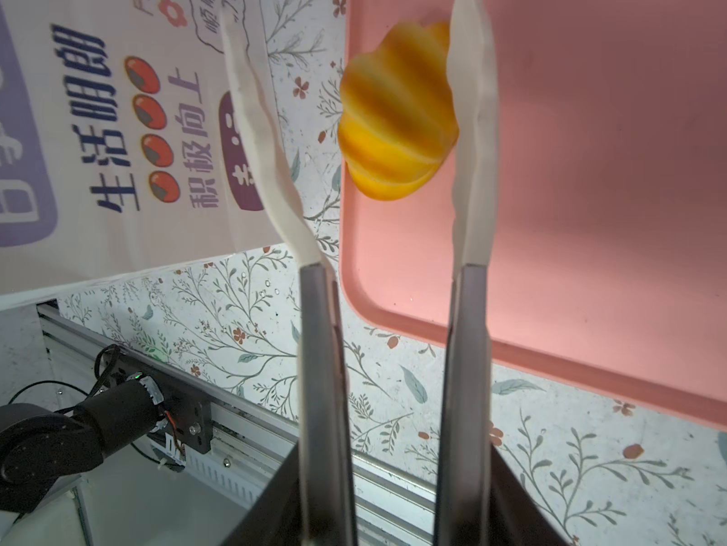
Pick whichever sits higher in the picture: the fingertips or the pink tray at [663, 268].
The pink tray at [663, 268].
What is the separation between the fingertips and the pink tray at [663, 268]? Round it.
Around 15 centimetres.
